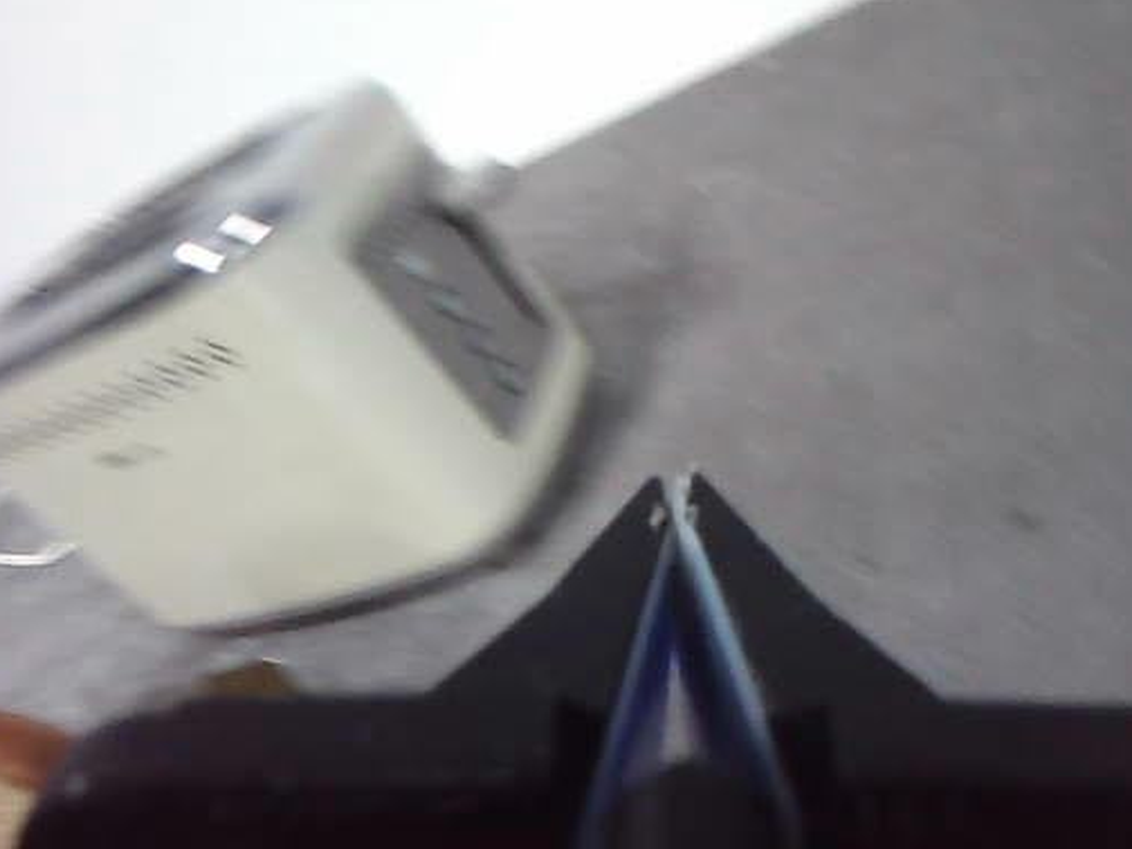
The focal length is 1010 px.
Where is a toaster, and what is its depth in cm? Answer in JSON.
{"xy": [279, 389], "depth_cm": 37.1}
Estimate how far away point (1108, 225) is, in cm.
39.9
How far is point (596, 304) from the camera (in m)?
0.58
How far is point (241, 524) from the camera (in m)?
0.42
